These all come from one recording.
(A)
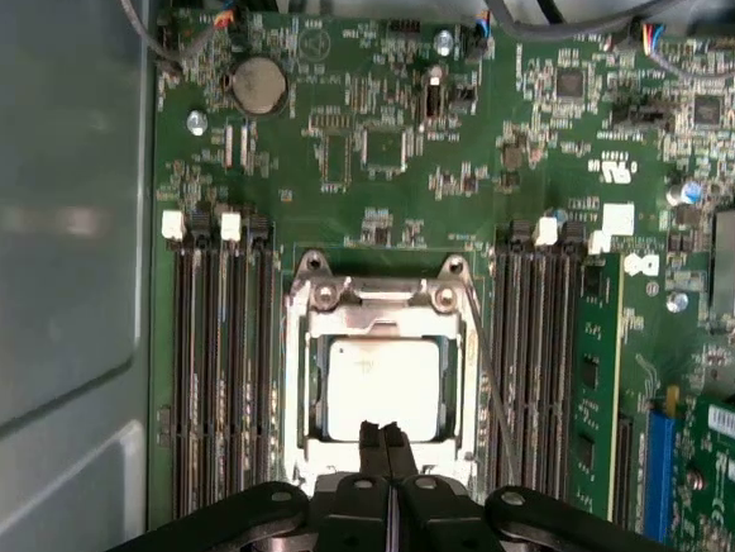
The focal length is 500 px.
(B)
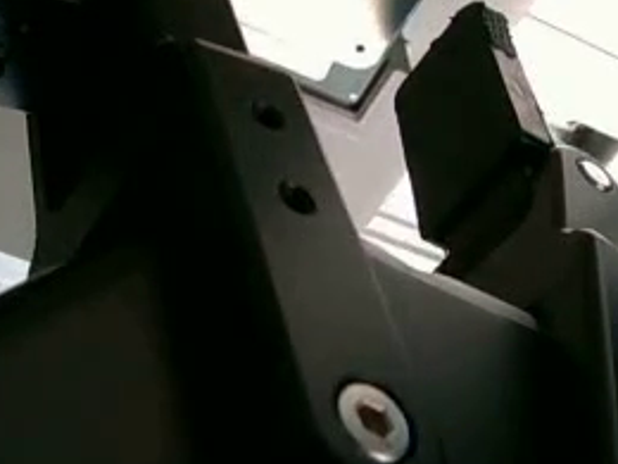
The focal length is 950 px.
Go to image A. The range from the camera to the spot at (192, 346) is 19.3 centimeters.
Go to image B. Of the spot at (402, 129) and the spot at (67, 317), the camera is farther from the spot at (402, 129).
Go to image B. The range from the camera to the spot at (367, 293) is 8.1 centimeters.
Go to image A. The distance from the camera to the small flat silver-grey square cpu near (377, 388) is 19.3 centimeters.
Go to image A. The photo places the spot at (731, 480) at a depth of 17.0 centimeters.
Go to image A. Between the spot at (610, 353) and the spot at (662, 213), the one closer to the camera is the spot at (610, 353).
